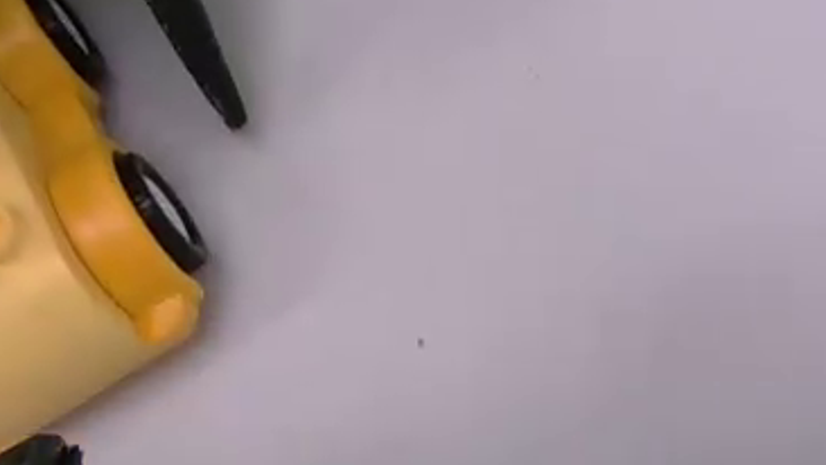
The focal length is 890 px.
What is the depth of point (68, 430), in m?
0.173
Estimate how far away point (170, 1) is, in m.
0.162
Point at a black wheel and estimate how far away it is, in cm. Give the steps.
Location: (159, 208)
Endpoints: (121, 153), (200, 266)
Apparent span = √((200 - 121)² + (266 - 153)²) = 138 px
Actual span ≈ 2.6 cm
Distance = focal length × actual span / apparent span = 890 × 2.6 / 138 = 16.8 cm
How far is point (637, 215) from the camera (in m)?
0.186
